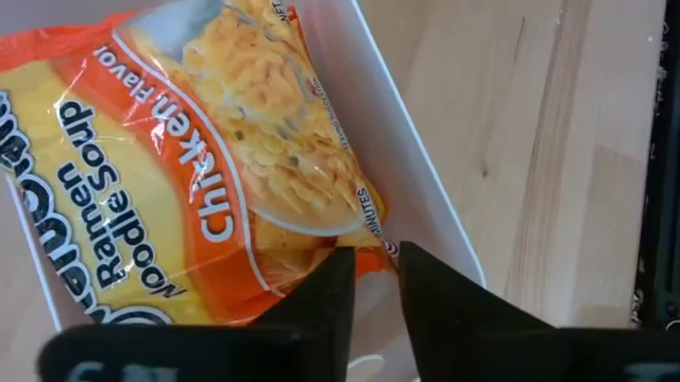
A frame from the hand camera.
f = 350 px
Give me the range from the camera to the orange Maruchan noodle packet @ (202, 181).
In camera coordinates, the orange Maruchan noodle packet @ (202, 181) has a depth of 11.1 cm.
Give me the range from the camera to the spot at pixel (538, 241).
In camera coordinates, the spot at pixel (538, 241) has a depth of 22.0 cm.
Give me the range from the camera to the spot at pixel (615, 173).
In camera coordinates, the spot at pixel (615, 173) has a depth of 24.2 cm.
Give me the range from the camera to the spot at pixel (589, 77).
In camera coordinates, the spot at pixel (589, 77) has a depth of 25.4 cm.
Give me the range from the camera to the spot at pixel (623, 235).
In camera coordinates, the spot at pixel (623, 235) has a depth of 23.4 cm.
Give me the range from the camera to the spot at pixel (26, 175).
In camera coordinates, the spot at pixel (26, 175) has a depth of 10.7 cm.
